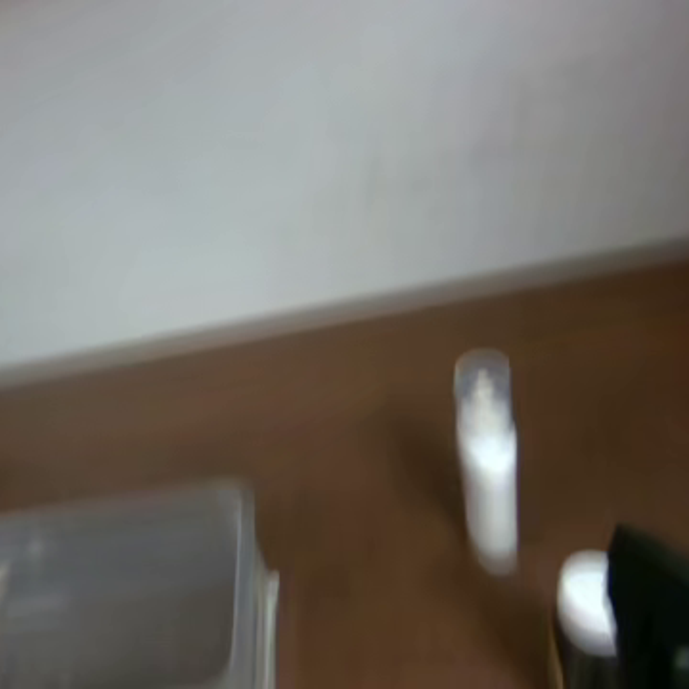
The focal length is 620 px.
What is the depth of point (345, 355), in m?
0.597
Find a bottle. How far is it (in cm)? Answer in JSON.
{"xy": [500, 519], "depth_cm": 38.0}
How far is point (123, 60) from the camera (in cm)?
53.2
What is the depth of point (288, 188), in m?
0.599
